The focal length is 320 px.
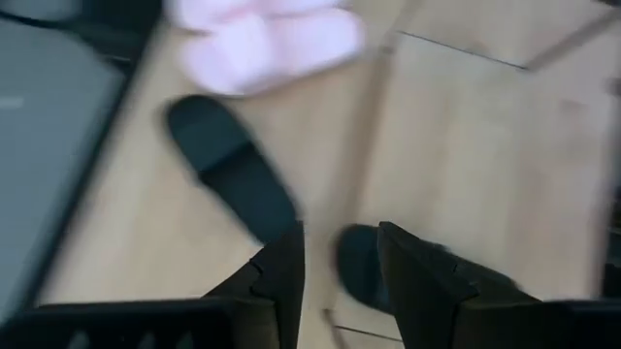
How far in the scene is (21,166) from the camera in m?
0.45

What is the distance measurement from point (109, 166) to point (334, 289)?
1.133 feet

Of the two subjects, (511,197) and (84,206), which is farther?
(511,197)

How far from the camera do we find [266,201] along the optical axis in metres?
0.41

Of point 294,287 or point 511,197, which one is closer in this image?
point 294,287

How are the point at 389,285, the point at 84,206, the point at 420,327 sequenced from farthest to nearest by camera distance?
the point at 84,206 → the point at 389,285 → the point at 420,327

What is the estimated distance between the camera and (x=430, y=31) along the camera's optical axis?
0.49m

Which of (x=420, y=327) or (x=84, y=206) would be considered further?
(x=84, y=206)

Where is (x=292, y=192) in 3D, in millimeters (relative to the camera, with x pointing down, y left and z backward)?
(21, 28, -437)

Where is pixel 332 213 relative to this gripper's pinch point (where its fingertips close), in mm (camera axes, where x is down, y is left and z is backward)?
(31, -17, -329)

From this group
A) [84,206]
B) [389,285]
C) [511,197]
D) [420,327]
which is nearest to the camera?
[420,327]

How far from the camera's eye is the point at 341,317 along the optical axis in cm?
38.2

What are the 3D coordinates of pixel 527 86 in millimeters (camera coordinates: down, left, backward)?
(-143, -337, -488)

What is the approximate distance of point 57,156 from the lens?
1.486 feet

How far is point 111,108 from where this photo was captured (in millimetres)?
412

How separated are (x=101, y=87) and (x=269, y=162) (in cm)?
28.6

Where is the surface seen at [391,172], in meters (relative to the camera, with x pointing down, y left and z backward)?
(-0.008, -0.110, -0.438)

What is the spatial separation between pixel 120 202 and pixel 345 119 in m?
0.33

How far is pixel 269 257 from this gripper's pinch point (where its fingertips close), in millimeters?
39

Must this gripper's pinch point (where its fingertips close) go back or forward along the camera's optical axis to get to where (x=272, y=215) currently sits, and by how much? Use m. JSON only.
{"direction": "forward", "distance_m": 0.293}

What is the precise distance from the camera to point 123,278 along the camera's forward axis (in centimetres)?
40.1

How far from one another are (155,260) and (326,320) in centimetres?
23.9

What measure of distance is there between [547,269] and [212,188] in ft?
1.59

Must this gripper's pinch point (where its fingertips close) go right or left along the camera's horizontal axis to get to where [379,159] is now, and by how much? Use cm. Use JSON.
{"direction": "right", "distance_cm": 8.3}

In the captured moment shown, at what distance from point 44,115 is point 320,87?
415 millimetres

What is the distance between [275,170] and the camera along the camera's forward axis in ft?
1.38

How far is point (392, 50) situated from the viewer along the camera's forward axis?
1.561ft
